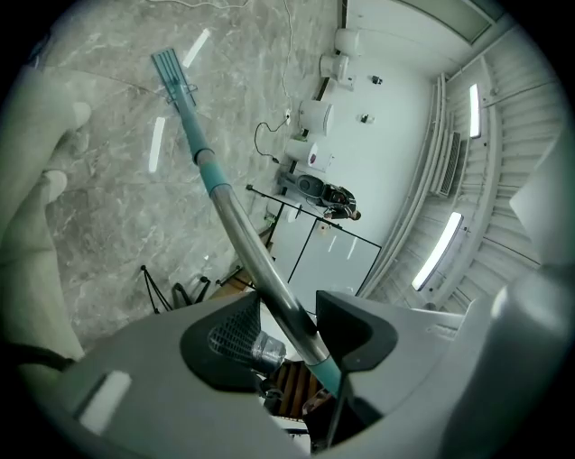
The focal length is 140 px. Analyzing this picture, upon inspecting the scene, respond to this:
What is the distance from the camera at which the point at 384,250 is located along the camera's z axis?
2.547m

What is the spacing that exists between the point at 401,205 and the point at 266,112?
9.607 feet

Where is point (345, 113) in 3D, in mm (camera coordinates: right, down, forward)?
(1171, -2359, 2125)

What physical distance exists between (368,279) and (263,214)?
2.613 meters

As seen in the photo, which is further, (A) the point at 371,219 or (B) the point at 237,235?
(A) the point at 371,219

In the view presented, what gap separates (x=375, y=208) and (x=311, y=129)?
1.968 meters

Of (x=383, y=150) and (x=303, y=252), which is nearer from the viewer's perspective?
(x=303, y=252)

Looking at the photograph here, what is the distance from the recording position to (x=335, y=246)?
1567mm

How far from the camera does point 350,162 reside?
2386 mm

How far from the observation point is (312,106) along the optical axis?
5.194 feet

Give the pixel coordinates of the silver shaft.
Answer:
[256,255]

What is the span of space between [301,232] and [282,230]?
1.478 feet

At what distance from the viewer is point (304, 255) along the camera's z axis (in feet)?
5.437

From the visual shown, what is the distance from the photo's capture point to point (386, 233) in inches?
99.93

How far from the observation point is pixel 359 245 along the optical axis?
151.4 cm

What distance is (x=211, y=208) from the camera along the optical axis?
101.6 cm

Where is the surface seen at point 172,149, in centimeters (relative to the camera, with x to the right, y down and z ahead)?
(-57.6, -40.4, 50.2)

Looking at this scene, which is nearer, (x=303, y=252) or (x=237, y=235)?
(x=237, y=235)
